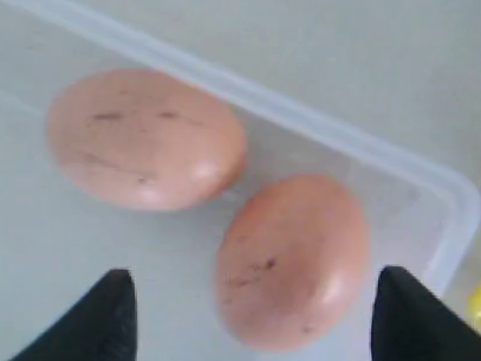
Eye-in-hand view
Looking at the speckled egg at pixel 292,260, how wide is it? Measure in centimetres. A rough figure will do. 4
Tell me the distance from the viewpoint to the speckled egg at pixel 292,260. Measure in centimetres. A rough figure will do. 16
